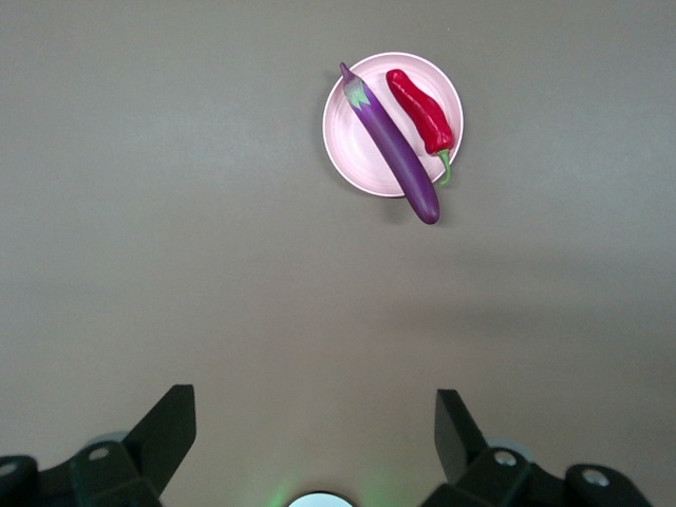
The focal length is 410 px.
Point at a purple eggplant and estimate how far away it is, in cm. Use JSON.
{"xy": [405, 164], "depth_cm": 54.9}
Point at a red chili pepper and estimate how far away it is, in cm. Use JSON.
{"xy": [424, 110], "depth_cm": 56.0}
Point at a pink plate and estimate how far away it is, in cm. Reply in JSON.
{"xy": [353, 152], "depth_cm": 60.8}
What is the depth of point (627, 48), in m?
0.573
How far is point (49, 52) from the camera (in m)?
0.605
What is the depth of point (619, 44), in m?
0.572
